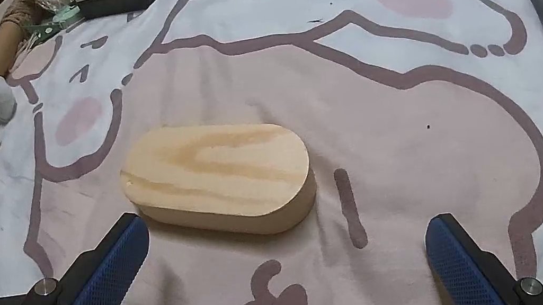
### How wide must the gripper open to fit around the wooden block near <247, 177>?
Close to 4.6 centimetres.

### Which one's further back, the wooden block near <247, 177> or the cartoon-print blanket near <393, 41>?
The cartoon-print blanket is farther.

